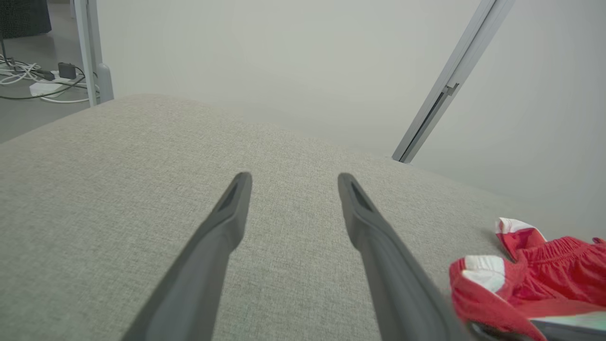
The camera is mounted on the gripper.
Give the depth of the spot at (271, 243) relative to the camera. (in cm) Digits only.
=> 20.0
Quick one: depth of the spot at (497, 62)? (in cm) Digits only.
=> 57.3
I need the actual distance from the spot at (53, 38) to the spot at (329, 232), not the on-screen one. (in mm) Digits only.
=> 1878
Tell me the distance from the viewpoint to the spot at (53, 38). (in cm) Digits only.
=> 119.9
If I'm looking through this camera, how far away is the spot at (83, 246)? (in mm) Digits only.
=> 160
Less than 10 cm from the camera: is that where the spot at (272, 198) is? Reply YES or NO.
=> NO
